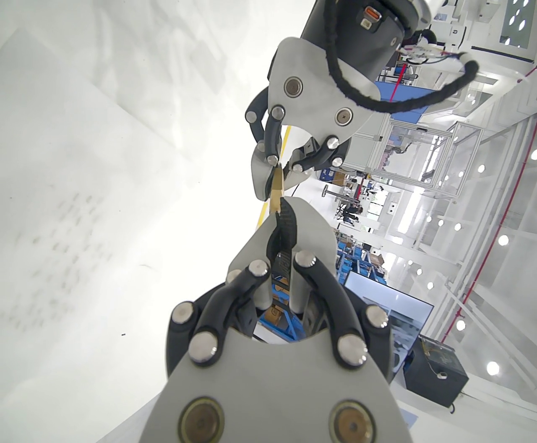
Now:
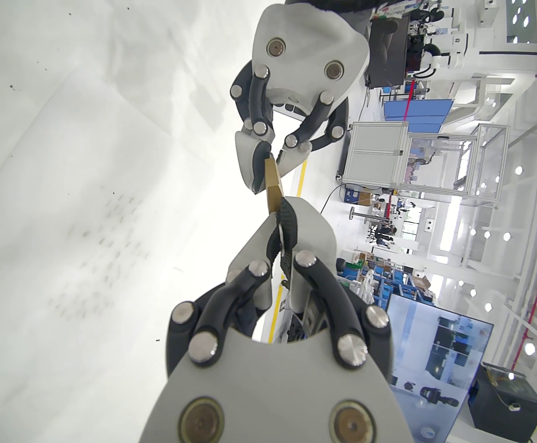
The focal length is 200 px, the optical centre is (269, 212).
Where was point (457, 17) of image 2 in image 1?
[460, 8]
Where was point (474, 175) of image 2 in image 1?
[441, 170]
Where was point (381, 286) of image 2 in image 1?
[341, 260]
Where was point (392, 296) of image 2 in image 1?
[351, 273]
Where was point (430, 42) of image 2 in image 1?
[429, 27]
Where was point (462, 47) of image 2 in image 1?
[458, 40]
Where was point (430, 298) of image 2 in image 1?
[382, 274]
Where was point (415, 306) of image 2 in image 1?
[369, 284]
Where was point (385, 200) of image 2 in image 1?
[357, 181]
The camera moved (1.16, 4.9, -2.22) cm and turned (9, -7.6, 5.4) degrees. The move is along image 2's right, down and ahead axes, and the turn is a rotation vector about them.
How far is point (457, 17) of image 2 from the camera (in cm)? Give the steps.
In image 1: (460, 8)
Lens distortion: too large to triangulate
Depth by eye ≈ 265.8 cm
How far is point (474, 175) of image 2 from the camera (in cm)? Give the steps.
In image 1: (441, 170)
Lens distortion: too large to triangulate
Depth by eye ≈ 229.9 cm
